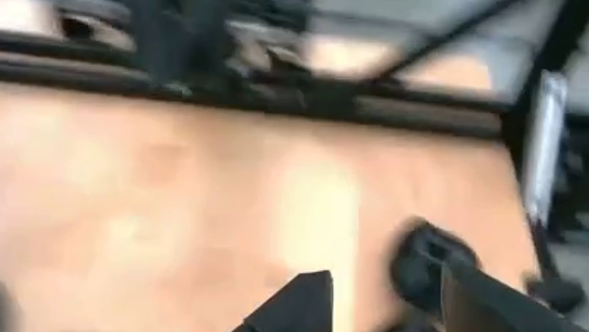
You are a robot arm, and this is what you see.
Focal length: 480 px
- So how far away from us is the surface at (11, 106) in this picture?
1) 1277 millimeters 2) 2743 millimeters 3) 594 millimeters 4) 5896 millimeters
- 3
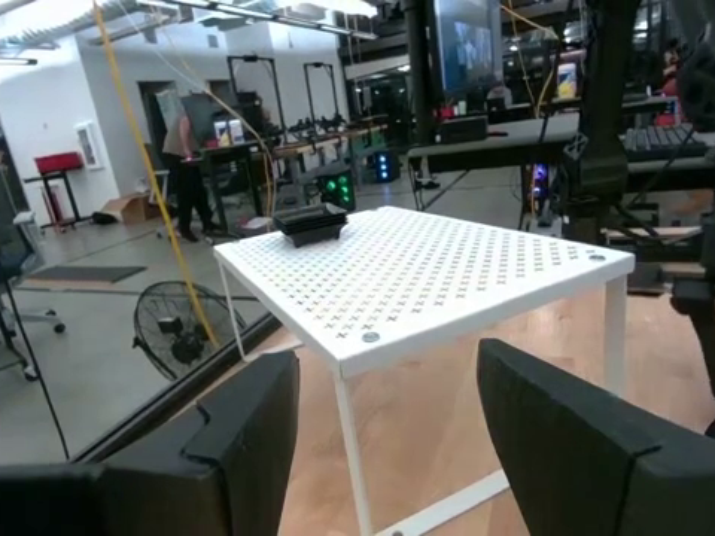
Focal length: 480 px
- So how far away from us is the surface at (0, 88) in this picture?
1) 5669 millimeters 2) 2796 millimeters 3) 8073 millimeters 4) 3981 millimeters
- 4
